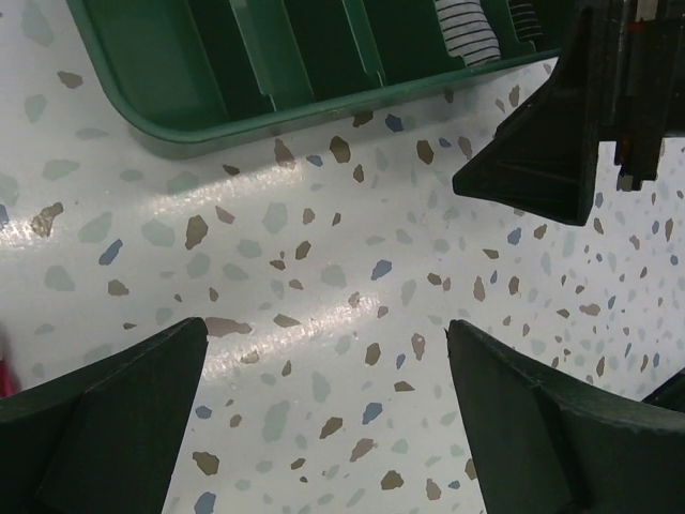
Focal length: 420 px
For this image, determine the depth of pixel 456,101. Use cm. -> 33.0
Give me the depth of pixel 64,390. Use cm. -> 8.2
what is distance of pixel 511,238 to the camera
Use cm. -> 35.6
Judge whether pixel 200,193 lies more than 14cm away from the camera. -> yes
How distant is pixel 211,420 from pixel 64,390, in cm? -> 18.5
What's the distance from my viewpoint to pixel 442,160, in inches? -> 12.8
